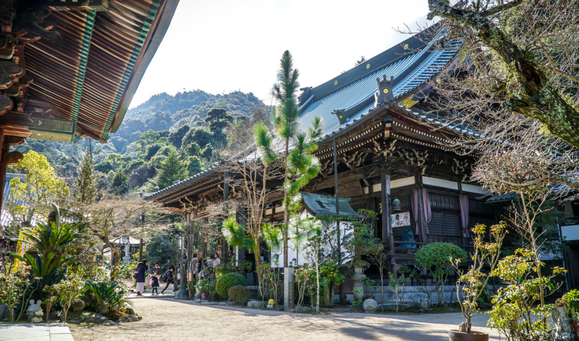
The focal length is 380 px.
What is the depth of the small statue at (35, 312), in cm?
595.7
